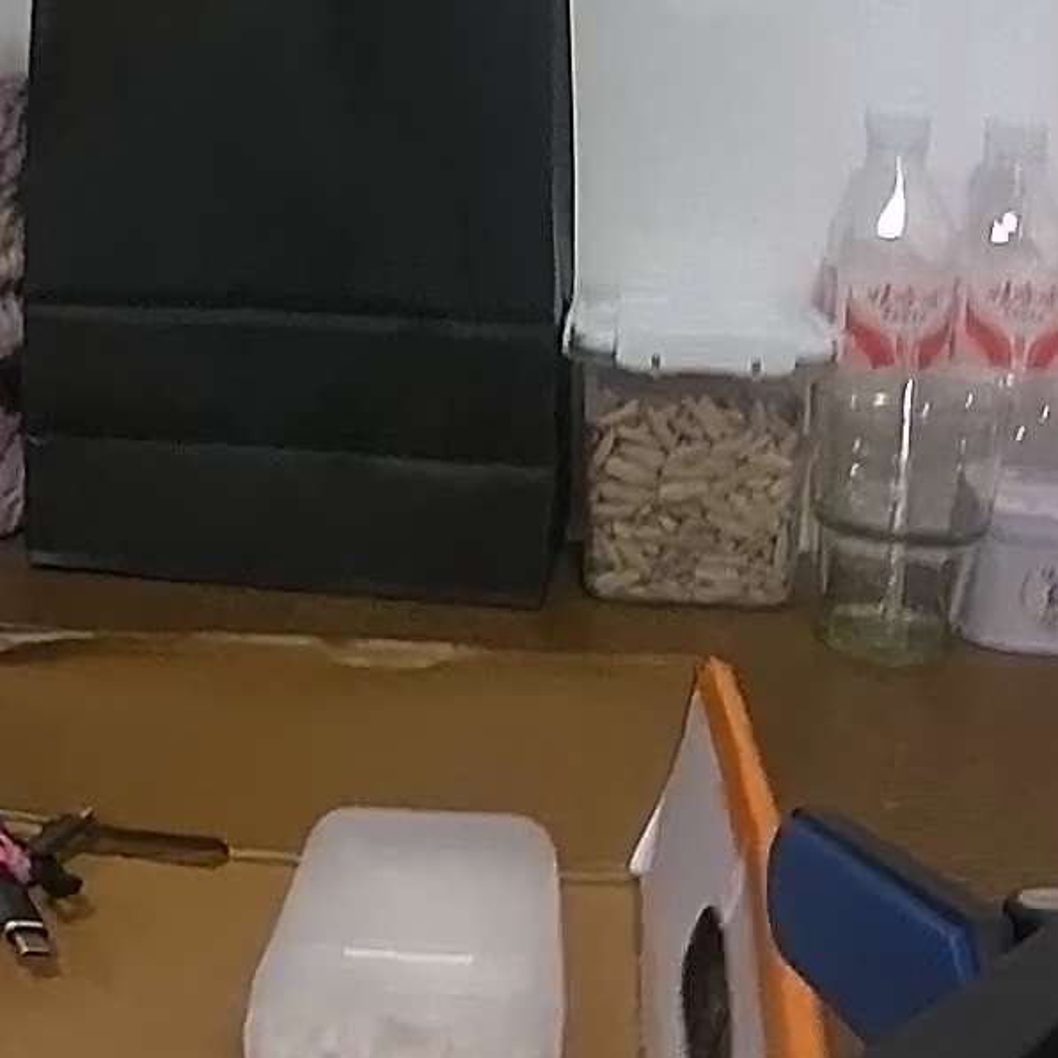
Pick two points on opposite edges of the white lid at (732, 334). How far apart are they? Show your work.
Real size ≈ 11.5 cm
Opposite edges: (570, 327), (829, 339)
Size in pixels = √((829 − 570)² + (339 − 327)²) = 259 px
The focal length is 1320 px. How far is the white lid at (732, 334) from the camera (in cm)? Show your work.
Depth = focal length × real size ÷ size in pixels = 1320 × 11.5 ÷ 259 = 58.6 cm
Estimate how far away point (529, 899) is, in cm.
28.7
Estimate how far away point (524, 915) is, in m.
0.281
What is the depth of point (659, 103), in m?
0.632
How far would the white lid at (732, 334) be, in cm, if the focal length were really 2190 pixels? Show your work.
Depth = focal length × real size ÷ size in pixels = 2190 × 11.5 ÷ 259 = 97.2 cm
